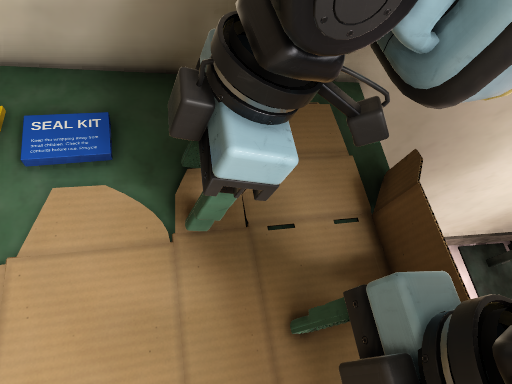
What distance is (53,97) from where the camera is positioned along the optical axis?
0.362m

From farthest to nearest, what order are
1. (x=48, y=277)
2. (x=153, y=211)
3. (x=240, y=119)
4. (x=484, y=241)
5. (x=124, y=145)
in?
1. (x=484, y=241)
2. (x=124, y=145)
3. (x=153, y=211)
4. (x=48, y=277)
5. (x=240, y=119)

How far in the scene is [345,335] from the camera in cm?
30.5

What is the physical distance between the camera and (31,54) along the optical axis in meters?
0.367

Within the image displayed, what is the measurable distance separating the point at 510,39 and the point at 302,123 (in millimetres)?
251

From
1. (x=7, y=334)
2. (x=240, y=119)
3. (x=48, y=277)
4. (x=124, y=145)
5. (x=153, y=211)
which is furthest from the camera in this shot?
(x=124, y=145)

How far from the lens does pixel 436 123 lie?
0.592 meters

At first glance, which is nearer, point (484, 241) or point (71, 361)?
point (71, 361)

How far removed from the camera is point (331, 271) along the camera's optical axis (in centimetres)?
33.0

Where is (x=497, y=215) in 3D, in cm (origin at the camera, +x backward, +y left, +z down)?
(-111.6, -76.8, 7.5)

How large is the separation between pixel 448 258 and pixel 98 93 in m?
0.372

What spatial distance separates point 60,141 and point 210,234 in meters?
0.165

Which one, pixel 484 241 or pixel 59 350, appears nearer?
pixel 59 350

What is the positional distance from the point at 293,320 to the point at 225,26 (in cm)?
22.6

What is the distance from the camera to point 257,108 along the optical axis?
202 mm

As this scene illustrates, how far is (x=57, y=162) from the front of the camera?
1.069 feet

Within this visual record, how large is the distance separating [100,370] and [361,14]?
0.927 ft

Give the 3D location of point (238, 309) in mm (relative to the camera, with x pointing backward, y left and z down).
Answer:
(-297, 15, 99)

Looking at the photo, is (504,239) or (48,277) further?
(504,239)

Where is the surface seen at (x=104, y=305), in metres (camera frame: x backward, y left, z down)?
(-0.278, 0.120, 0.090)

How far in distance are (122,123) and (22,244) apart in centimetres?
14.6

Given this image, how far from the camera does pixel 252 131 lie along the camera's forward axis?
0.671 ft

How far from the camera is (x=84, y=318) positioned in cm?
27.1
